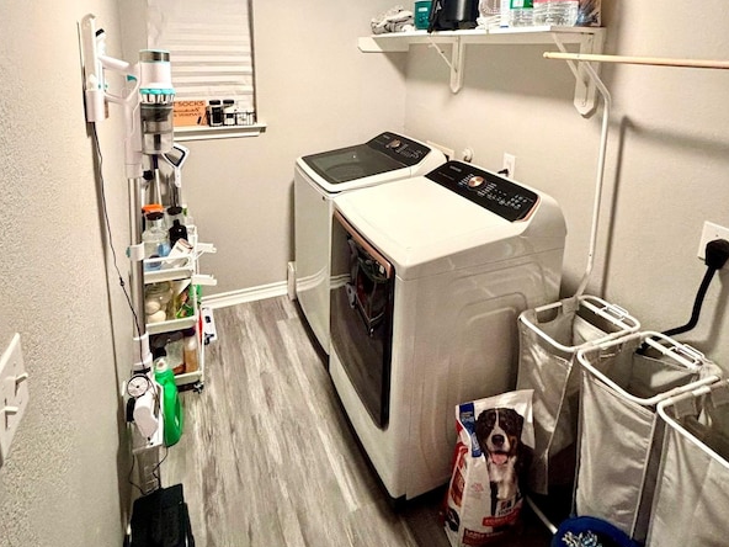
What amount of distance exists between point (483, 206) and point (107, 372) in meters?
1.27

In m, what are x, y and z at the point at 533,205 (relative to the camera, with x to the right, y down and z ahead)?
(0.54, -0.22, 1.73)

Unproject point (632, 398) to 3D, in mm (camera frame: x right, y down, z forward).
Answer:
(653, 305, 1320)

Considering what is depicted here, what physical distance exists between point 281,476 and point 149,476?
1.53ft

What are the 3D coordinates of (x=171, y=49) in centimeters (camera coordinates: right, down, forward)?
(-94, -109, 262)

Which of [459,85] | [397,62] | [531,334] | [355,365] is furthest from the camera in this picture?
[397,62]

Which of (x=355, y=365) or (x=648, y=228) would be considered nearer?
(x=648, y=228)

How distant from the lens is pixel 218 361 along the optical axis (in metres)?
2.64

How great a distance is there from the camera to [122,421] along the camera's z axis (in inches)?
63.2

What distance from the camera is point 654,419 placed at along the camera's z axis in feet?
4.22

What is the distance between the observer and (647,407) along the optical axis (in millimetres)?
1328

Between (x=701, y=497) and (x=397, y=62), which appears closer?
(x=701, y=497)

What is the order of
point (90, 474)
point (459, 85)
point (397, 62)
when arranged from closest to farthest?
1. point (90, 474)
2. point (459, 85)
3. point (397, 62)

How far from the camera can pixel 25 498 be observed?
0.69m

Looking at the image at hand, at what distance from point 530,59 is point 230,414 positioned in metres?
1.89

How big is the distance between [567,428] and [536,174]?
3.30ft

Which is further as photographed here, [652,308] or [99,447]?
[652,308]

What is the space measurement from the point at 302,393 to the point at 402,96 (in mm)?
1806

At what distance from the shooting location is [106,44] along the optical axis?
5.85ft

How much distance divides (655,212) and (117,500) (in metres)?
1.77

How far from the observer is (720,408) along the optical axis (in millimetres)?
1387

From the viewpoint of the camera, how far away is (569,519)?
4.92 feet

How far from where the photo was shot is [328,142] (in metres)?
3.08
